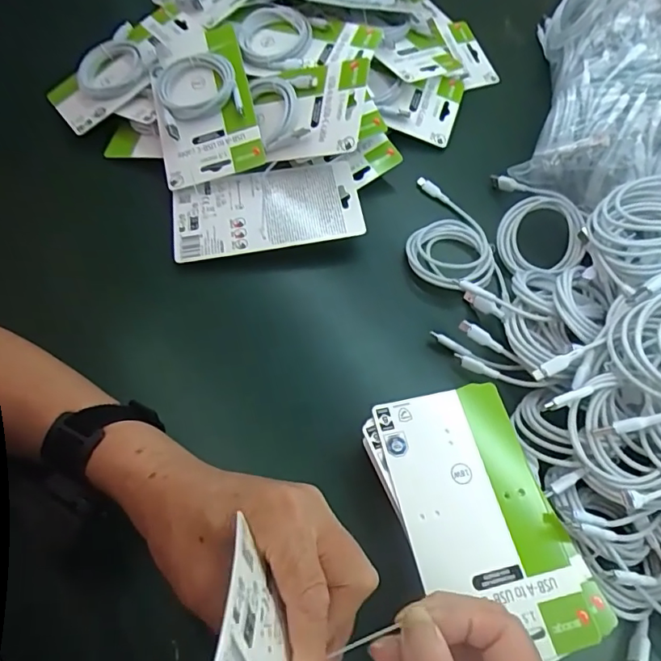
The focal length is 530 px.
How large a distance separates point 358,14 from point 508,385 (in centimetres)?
43.8

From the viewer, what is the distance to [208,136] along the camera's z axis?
528mm

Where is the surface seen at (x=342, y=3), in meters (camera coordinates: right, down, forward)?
(0.013, -0.363, 0.585)

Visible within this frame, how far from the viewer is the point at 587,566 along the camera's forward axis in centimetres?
35.5

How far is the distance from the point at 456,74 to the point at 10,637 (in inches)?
26.11

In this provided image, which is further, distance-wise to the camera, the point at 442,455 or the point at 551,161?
the point at 551,161

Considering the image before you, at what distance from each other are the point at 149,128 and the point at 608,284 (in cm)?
47.3

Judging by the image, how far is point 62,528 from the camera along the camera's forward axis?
1.105ft

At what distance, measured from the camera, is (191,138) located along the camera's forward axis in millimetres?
529

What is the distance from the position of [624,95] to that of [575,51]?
0.106m

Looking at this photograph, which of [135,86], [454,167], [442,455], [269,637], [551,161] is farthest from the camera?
[454,167]

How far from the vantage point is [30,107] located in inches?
22.07

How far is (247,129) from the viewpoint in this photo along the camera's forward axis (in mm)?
526

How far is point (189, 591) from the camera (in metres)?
0.255

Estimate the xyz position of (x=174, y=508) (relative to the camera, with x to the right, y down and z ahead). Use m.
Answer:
(-0.083, 0.094, 0.278)

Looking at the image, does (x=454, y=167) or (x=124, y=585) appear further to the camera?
(x=454, y=167)

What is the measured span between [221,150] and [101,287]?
17.8cm

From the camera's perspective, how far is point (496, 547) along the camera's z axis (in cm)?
35.4

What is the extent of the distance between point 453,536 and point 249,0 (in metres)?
0.576

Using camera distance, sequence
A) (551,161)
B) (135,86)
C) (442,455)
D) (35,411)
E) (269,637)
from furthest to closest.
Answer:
(135,86) > (551,161) > (442,455) > (35,411) > (269,637)

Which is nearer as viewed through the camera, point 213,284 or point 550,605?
point 550,605

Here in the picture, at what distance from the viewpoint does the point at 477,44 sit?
66.5cm

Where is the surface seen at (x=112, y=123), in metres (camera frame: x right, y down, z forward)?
(-0.226, -0.215, 0.547)
